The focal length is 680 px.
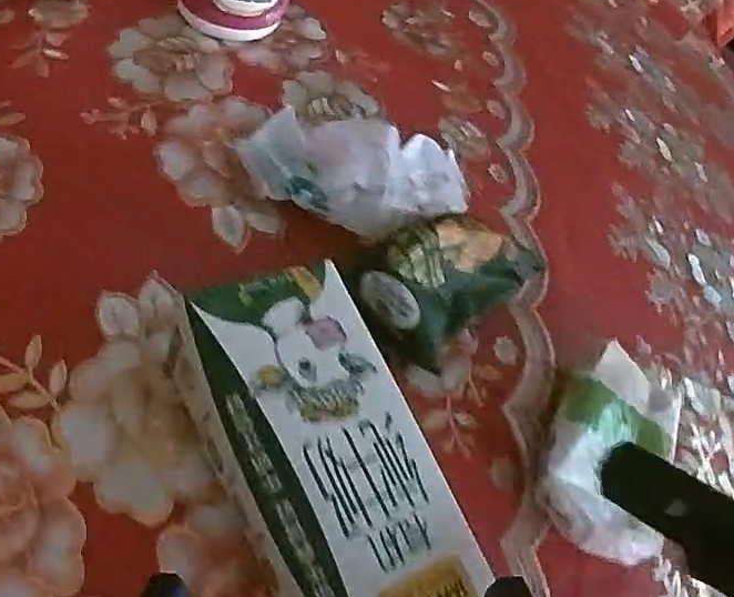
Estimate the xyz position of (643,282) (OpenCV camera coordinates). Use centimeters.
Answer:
(13.8, -1.2, 32.5)

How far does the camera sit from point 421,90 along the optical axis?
0.33m

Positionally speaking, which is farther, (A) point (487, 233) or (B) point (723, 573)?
(A) point (487, 233)

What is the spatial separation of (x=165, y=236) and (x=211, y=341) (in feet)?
0.23

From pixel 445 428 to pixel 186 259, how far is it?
4.10 inches

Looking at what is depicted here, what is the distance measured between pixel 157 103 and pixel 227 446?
154 mm

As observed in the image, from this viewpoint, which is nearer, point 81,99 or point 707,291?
point 81,99

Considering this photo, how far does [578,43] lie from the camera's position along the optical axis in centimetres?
44.7

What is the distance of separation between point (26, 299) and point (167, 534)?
0.09 meters

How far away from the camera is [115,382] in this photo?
190 mm

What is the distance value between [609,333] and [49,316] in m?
0.23

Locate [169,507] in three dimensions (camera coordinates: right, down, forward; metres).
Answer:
(-0.055, 0.057, 0.177)

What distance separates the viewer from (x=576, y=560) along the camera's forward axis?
22.2 cm

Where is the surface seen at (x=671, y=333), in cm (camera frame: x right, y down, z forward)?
(15.0, 1.2, 31.4)

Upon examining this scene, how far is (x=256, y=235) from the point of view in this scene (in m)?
0.24

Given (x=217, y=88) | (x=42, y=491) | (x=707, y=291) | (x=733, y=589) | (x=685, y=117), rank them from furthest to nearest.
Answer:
1. (x=685, y=117)
2. (x=707, y=291)
3. (x=217, y=88)
4. (x=42, y=491)
5. (x=733, y=589)

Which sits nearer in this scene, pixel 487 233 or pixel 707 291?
pixel 487 233

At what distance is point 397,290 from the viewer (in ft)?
0.74

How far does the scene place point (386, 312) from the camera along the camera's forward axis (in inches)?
8.88

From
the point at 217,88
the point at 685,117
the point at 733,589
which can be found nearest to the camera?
the point at 733,589

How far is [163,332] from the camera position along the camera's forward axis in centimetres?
20.5

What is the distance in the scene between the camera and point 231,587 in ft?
0.56

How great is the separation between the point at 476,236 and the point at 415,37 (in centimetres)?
16.4
